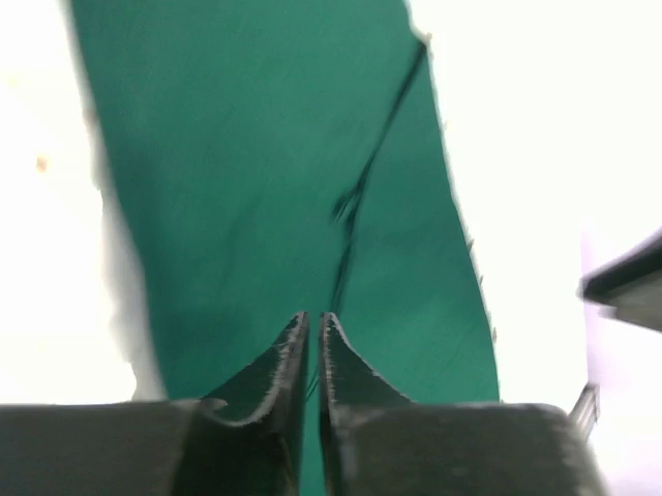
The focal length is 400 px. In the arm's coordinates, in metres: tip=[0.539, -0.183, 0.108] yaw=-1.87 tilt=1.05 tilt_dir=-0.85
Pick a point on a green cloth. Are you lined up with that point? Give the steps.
Green cloth: at (244, 109)
Where the gripper would land if lowered vertically: (227, 299)
Gap right in the picture: about 0.022 m
Gap up in the picture: about 0.104 m
Picture right, in the arm's axes = (cos(yaw), sin(yaw)) = (cos(-1.87), sin(-1.87)) = (-0.295, -0.956)
Picture up, in the arm's axes = (-sin(yaw), cos(yaw)) = (0.956, -0.295)
Move = gap right * picture right + gap up * picture up = 0.022 * (-0.295, -0.956) + 0.104 * (0.956, -0.295) = (0.093, -0.052) m
New position = tip + move = (0.539, -0.183) + (0.093, -0.052) = (0.632, -0.235) m
Distance to move = sqrt(0.093^2 + (-0.052)^2) = 0.107 m
Lined up (within 0.02 m)? 0.107 >= 0.02, so no
